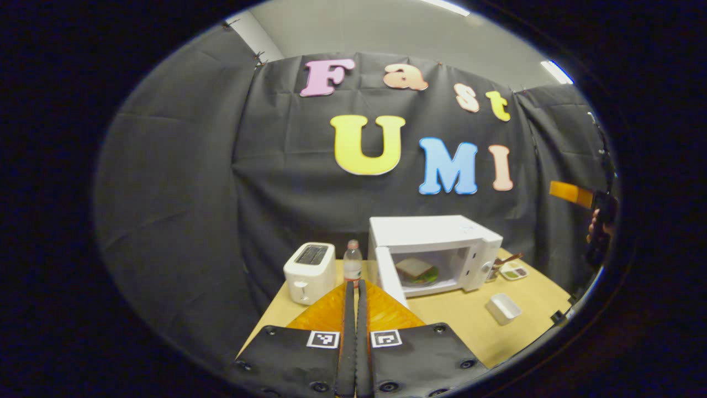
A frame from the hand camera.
I want to know how far the spot at pixel (461, 198) is from the camera. Round it. Tell me briefly.
About 82cm from the camera.
please estimate depth for the spot at pixel (301, 174)
Round it. Tell me briefly.
Estimated at 77cm.
Q: distance between the spot at pixel (461, 198) and the spot at pixel (301, 174)? Round it. Tell me briefly.
roughly 83cm
How far is it from the spot at pixel (405, 195) over to the spot at pixel (286, 78)? Round it. Tell me briefly.
Straight line: 98cm.
Compared with the spot at pixel (406, 252), is the spot at pixel (286, 78) closer to the camera? (Y/N)
N
Tell me if the spot at pixel (289, 171) is beyond 54cm from the camera. (Y/N)
Y
From where this photo was taken, how far away is the spot at pixel (405, 195)? Round it. Tell me briefly.
It's about 82cm away.
